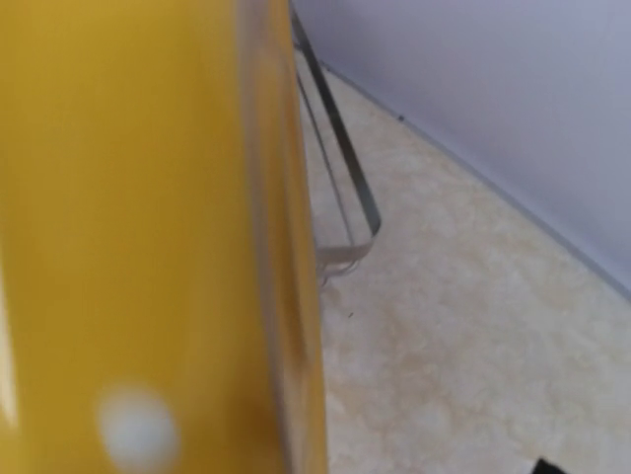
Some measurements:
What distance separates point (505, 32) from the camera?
about 0.427 m

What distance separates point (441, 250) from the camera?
about 0.416 m

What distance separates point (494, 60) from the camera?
about 0.449 m

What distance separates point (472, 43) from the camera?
about 0.454 m

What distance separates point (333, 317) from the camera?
about 0.350 m

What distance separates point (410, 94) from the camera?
about 0.533 m

